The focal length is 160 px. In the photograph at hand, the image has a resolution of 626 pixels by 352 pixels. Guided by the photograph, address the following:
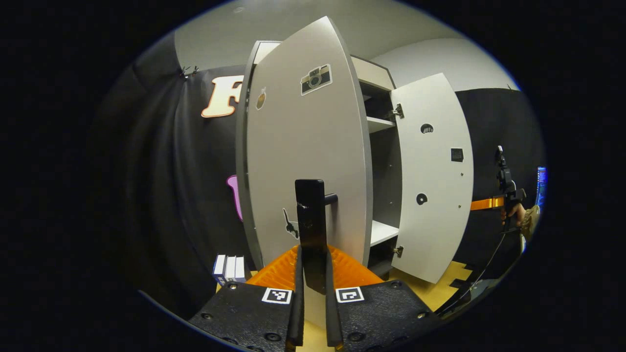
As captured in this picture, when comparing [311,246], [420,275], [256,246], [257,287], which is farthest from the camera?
[420,275]

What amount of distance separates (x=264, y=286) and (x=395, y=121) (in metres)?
0.597

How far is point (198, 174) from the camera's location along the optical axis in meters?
0.576

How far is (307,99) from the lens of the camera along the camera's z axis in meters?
0.162

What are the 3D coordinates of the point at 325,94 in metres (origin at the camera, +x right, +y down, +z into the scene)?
(0.009, -0.094, 0.144)

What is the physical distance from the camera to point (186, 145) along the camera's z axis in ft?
1.772

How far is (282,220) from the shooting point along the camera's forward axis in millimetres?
209

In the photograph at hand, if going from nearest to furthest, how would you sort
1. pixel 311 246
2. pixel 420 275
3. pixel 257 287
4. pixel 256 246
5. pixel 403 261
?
pixel 257 287
pixel 311 246
pixel 256 246
pixel 420 275
pixel 403 261

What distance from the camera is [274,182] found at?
8.45 inches

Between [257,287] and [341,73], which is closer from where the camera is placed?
[257,287]

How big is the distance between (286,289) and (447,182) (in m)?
0.455

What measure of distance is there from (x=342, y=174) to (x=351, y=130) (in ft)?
0.150

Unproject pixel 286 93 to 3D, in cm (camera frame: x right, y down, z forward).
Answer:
(-4.3, -12.9, 18.8)

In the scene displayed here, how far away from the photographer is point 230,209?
638 mm

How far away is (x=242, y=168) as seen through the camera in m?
0.273

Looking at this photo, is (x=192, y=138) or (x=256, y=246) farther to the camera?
(x=192, y=138)

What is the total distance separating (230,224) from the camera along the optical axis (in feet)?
2.086

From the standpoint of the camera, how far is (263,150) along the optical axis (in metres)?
0.232

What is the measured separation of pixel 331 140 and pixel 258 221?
0.730ft

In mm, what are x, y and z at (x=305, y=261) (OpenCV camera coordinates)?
(-10, 92, 125)

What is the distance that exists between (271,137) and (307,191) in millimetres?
137

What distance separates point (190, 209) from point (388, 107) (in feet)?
3.286

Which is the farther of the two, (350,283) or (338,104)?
(338,104)
